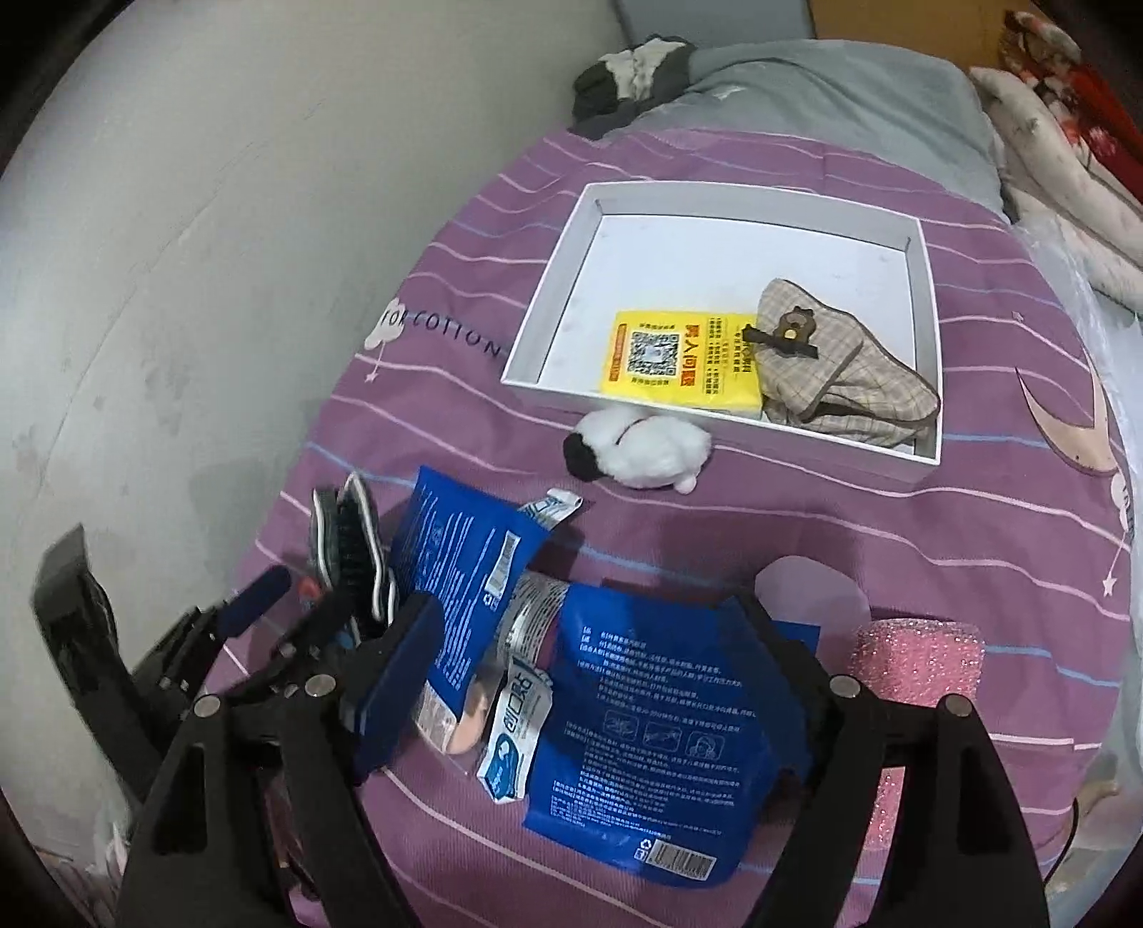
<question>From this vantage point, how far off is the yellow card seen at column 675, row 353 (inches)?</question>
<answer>It's roughly 10.1 in from the lens.</answer>
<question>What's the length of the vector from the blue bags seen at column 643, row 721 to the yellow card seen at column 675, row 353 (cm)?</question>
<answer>I'd say 20.5 cm.</answer>
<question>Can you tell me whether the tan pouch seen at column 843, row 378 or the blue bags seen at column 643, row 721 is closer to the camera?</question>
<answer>The blue bags is closer.</answer>
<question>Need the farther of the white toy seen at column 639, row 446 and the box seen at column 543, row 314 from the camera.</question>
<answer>The more distant is the box.</answer>
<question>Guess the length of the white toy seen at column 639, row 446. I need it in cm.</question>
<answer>I make the white toy seen at column 639, row 446 about 8.0 cm.</answer>
